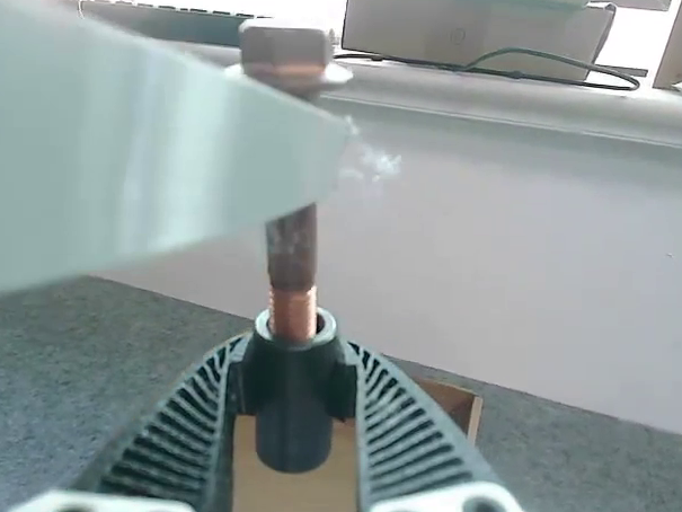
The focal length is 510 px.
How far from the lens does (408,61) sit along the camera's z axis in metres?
0.333

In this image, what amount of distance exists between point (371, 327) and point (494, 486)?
0.399 meters

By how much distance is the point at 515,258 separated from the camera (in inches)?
15.97

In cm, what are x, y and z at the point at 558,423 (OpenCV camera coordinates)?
(17.8, 13.7, 42.3)

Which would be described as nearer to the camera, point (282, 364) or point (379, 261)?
point (282, 364)

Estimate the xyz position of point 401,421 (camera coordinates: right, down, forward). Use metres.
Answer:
(0.011, 0.031, 0.095)

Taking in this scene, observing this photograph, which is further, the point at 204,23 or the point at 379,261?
the point at 379,261

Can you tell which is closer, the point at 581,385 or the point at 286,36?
the point at 286,36

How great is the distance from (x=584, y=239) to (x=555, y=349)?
99 mm

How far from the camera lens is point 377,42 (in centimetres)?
33.5

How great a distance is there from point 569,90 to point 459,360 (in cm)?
24.8

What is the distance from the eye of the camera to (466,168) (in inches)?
15.36

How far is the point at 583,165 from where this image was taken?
0.361 m

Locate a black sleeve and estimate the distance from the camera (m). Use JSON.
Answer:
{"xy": [290, 406], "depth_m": 0.114}

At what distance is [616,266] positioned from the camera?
0.383 metres

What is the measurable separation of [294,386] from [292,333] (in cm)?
1.2

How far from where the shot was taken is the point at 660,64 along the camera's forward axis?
0.312m

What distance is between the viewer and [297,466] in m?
0.121
